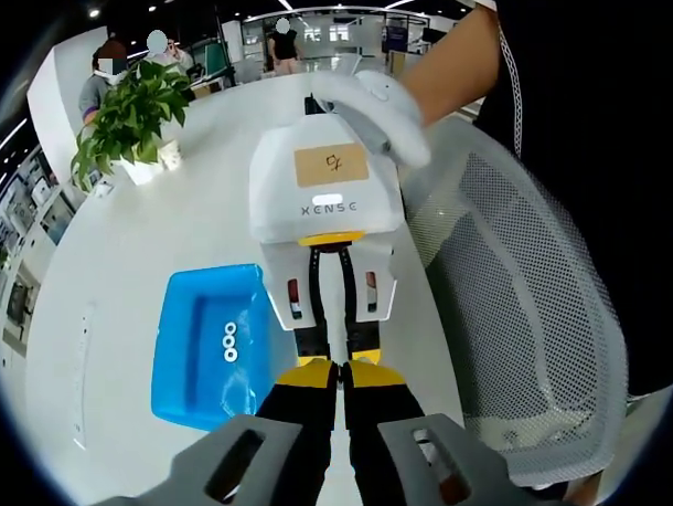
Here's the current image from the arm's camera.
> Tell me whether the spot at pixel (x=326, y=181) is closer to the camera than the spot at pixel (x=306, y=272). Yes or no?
Yes.
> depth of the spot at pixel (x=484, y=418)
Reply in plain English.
From the lens, the spot at pixel (x=484, y=418) is about 16.2 centimetres away.
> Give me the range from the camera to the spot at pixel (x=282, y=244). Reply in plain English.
The range from the camera to the spot at pixel (x=282, y=244) is 14.0 centimetres.
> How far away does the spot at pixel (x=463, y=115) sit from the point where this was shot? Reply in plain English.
From the lens, the spot at pixel (x=463, y=115) is about 160.4 centimetres away.
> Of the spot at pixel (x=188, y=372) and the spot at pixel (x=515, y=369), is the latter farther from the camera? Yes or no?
No.
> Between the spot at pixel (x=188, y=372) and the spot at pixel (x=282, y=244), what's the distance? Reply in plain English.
The Euclidean distance from the spot at pixel (x=188, y=372) to the spot at pixel (x=282, y=244) measures 20.5 centimetres.
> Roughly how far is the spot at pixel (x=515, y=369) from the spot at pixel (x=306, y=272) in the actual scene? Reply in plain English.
Going straight from the spot at pixel (x=515, y=369) to the spot at pixel (x=306, y=272) covers 21.9 centimetres.
